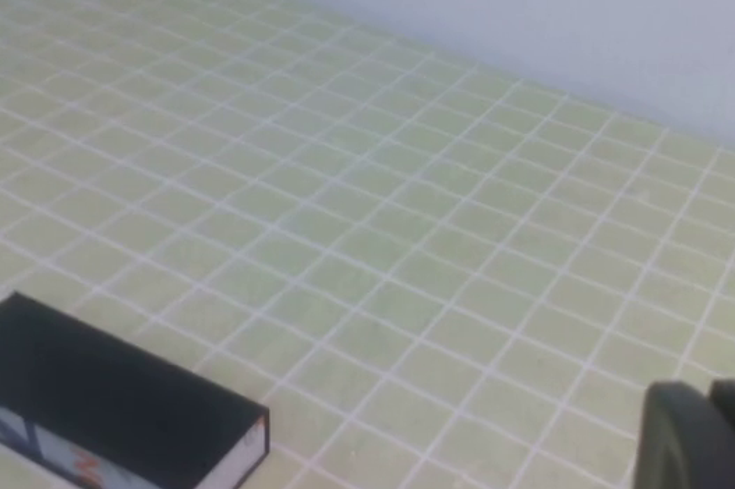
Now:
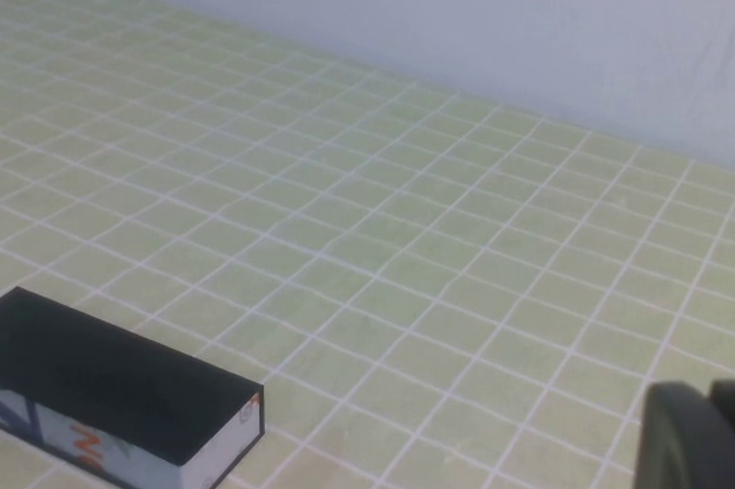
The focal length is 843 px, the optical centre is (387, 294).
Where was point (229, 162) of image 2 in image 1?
[237, 142]
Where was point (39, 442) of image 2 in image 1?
[38, 458]
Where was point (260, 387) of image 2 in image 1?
[265, 410]
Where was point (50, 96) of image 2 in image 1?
[52, 64]
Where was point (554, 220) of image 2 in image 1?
[573, 215]
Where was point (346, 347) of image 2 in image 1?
[355, 355]
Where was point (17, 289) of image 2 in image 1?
[15, 294]
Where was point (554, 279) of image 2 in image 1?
[571, 282]
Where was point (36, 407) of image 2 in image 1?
[35, 427]
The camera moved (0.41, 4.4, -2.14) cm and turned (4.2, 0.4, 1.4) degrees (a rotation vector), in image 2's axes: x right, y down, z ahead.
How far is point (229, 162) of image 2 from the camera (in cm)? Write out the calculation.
Same point in image 1: (237, 142)
Lens distortion: small
Without the rotation = (237, 142) rotated by (-4.2, -0.4, -1.4) degrees = (230, 209)
Parallax in y = 209 - 162 = 47 px
Pixels from centre = 209 - 294 = -85 px
Depth = (focal length * move down - pixels from centre * move ahead) / parallax = (843 * 4.4 - (-85) * (-2.14)) / 47 = (3709.2 - 181.9) / 47 = 3527.3 / 47 = 75.0 cm
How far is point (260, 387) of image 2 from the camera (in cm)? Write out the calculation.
Same point in image 1: (265, 410)
Lens distortion: small
Without the rotation = (265, 410) rotated by (-4.2, -0.4, -1.4) degrees = (261, 477)
Parallax in y = 477 - 387 = 90 px
Pixels from centre = 477 - 294 = 183 px
Depth = (focal length * move down - pixels from centre * move ahead) / parallax = (843 * 4.4 - 183 * (-2.14)) / 90 = (3709.2 - (-391.62)) / 90 = 4100.82 / 90 = 45.6 cm
